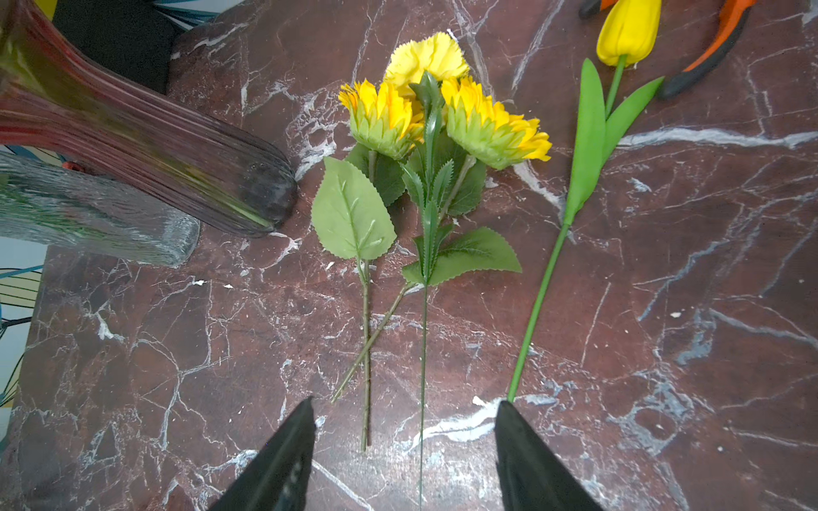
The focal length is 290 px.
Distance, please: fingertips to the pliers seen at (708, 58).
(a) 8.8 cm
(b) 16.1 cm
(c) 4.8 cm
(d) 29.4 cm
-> d
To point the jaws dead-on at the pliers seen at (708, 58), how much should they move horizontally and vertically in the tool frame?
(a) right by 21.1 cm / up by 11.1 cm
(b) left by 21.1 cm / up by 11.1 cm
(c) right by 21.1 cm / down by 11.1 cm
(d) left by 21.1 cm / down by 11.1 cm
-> a
